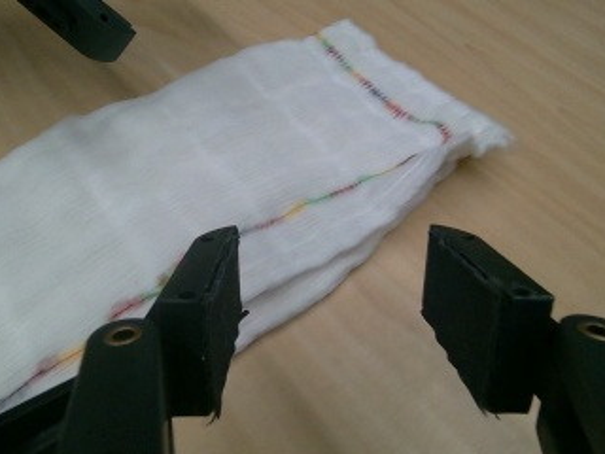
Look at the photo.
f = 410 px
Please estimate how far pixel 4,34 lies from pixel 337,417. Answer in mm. 277
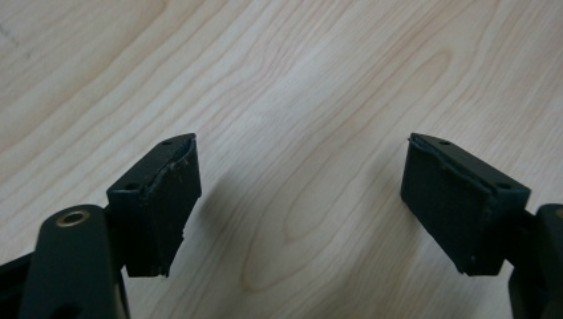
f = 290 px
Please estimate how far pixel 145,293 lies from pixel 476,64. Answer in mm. 175
